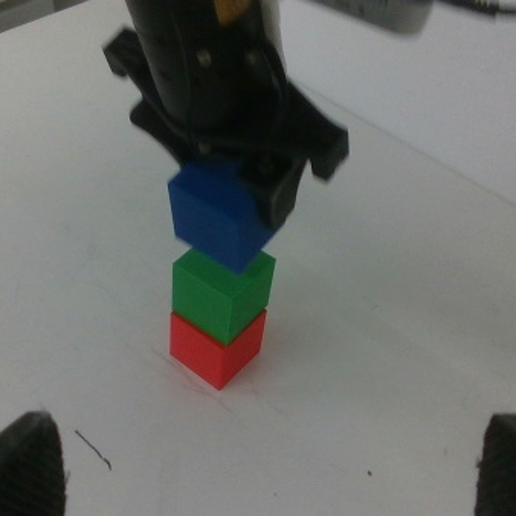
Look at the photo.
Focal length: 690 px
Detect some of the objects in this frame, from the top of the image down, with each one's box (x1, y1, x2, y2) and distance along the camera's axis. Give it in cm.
- green cube: [173, 249, 275, 345], 44.6 cm
- red cube: [169, 310, 267, 389], 48.9 cm

